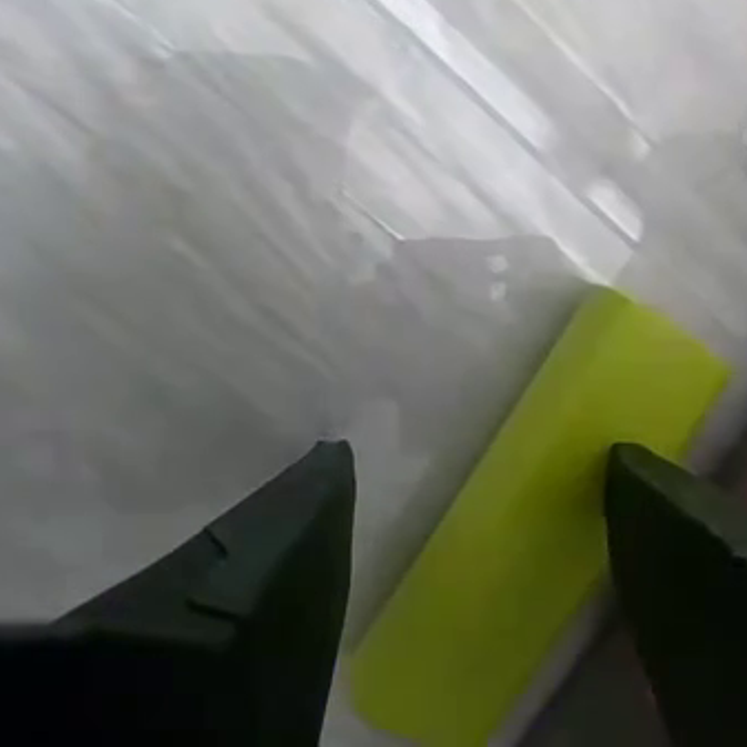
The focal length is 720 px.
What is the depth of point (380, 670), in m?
0.11
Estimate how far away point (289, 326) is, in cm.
10.9
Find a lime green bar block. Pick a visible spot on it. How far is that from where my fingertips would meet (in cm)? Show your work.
Where the fingertips would meet: pixel (492, 473), depth ≈ 10.9 cm
Lime green bar block: pixel (506, 570), depth ≈ 11.0 cm
Ahead = object depth - fingertip depth = 11.0 - 10.9 = 0.1 cm
Right of the fingertips ≈ 0.2 cm
Down from the fingertips ≈ 1.5 cm
Distance = √(ahead² + right² + down²) = √(0.1² + 0.2² + 1.5²) = 1.5 cm
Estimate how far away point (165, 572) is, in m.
0.07
